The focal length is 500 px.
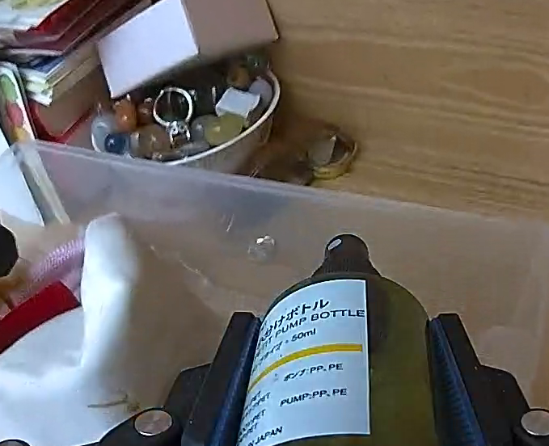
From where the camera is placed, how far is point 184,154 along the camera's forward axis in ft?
0.804

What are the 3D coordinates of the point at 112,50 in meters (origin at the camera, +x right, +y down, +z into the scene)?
(-0.089, -0.091, 0.249)

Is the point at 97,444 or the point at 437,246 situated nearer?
the point at 97,444

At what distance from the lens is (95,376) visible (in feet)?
0.367

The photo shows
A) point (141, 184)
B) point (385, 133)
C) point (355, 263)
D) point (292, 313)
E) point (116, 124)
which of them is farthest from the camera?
point (385, 133)

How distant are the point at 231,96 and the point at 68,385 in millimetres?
182

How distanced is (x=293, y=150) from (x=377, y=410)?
229 millimetres

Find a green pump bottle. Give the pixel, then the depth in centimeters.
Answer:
[342,397], 8.0 centimeters

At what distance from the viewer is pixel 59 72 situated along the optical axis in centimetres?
24.2

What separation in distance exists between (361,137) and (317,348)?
0.751 ft

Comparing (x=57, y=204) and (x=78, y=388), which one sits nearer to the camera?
(x=78, y=388)

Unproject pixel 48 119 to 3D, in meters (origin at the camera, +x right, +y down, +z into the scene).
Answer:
(-0.129, -0.056, 0.258)

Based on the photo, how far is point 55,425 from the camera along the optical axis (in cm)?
11.1

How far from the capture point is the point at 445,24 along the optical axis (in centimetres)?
23.0

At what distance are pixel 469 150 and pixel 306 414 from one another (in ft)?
0.767

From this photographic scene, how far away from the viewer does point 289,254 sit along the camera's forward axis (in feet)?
0.683

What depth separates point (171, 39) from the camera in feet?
0.736

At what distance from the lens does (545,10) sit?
0.652 feet
